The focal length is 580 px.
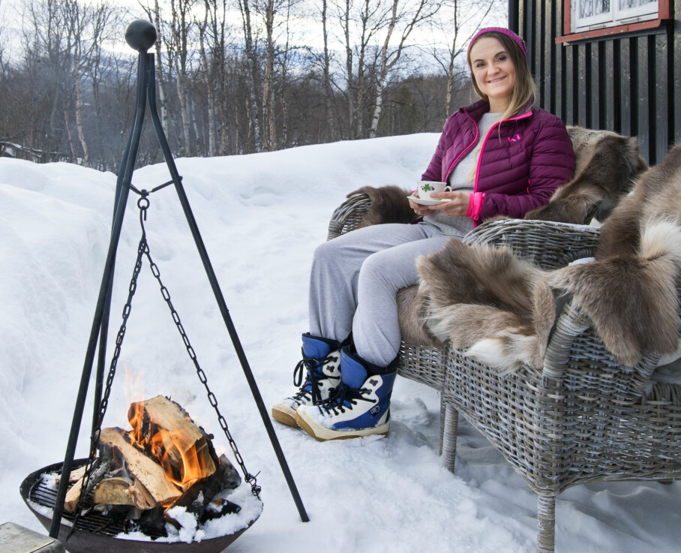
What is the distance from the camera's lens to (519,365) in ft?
4.25

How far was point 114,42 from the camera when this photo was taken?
61.7ft

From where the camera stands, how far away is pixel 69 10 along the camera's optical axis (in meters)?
17.1

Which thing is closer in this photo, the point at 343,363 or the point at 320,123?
the point at 343,363

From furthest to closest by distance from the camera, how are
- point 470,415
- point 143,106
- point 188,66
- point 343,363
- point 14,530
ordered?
point 188,66
point 343,363
point 470,415
point 143,106
point 14,530

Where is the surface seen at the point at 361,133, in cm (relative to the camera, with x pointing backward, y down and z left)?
(-1377, -336, -49)

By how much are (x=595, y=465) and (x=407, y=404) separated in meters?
1.08

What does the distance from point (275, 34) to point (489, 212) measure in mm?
15073

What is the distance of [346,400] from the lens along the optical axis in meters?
2.00

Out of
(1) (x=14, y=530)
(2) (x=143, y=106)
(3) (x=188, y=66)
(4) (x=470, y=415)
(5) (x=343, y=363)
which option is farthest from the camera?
(3) (x=188, y=66)

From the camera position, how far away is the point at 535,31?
4.36 m

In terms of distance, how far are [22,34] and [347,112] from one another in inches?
409

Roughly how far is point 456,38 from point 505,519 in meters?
14.6

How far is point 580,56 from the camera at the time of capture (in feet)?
12.9

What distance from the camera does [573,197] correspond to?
1994 millimetres

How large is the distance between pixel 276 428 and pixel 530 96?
1.56m

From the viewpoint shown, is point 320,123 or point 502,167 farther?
point 320,123

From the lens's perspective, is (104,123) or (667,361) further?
(104,123)

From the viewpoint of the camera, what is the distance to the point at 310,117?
1905cm

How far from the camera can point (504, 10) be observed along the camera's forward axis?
14.8 meters

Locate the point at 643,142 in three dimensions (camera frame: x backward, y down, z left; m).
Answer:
(-3.44, -0.79, -1.79)

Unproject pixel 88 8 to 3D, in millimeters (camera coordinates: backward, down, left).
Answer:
(-17531, -8043, 7559)

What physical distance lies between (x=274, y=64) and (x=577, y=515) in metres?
13.4
